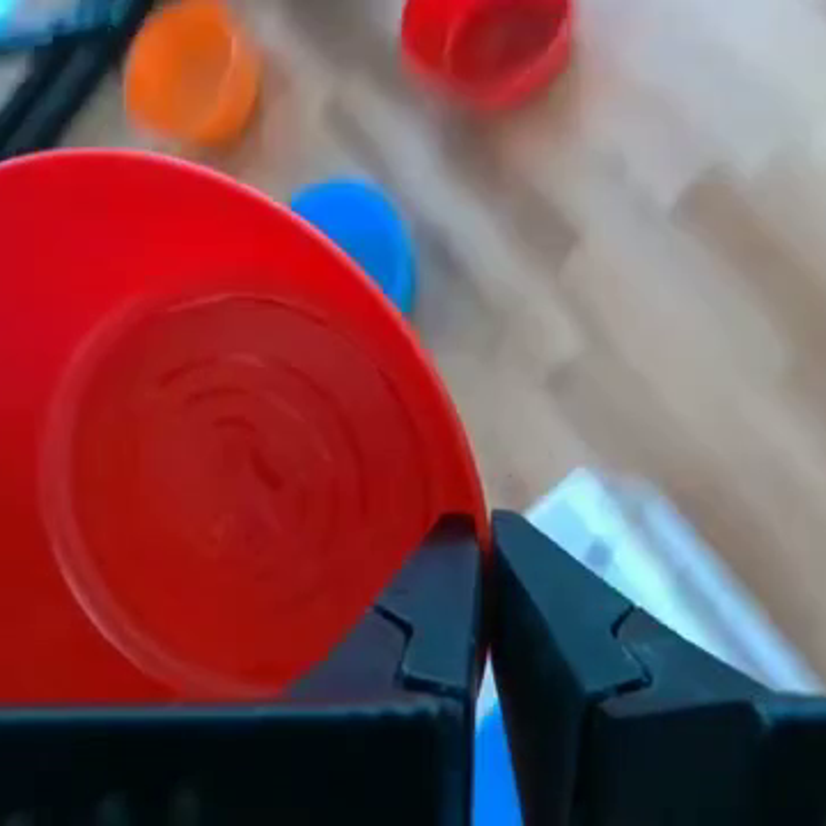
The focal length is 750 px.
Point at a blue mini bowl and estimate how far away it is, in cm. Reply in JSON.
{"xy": [343, 205], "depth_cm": 51.2}
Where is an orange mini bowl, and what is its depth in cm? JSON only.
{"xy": [189, 90], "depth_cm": 62.9}
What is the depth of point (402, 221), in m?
0.53
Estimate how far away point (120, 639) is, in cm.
15.3
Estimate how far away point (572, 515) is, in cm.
29.9
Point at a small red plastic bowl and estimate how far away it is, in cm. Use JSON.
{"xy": [485, 47], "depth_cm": 51.1}
